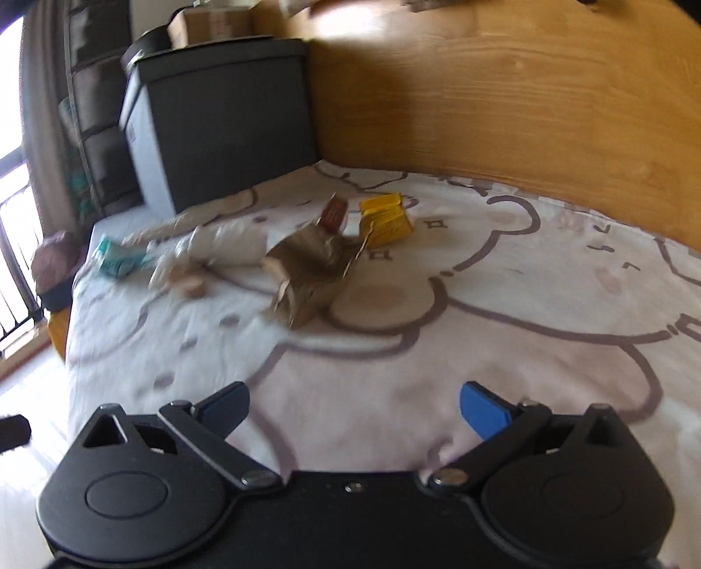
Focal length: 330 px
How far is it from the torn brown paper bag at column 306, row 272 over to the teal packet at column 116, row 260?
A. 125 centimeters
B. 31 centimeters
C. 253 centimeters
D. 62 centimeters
B. 31 centimeters
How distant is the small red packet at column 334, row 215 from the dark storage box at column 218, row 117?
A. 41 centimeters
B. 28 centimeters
A. 41 centimeters
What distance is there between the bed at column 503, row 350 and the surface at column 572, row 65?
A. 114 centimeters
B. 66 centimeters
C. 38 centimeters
C. 38 centimeters
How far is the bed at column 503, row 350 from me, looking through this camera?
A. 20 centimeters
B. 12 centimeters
A. 20 centimeters
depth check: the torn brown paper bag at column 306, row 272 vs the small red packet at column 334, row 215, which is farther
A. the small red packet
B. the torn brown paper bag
A. the small red packet
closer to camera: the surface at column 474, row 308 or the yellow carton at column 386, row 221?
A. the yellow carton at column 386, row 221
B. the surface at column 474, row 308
B. the surface at column 474, row 308
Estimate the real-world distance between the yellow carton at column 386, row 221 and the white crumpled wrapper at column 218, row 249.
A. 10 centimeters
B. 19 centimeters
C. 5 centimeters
B. 19 centimeters
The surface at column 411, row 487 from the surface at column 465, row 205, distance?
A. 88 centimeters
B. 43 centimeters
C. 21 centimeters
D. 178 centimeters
B. 43 centimeters
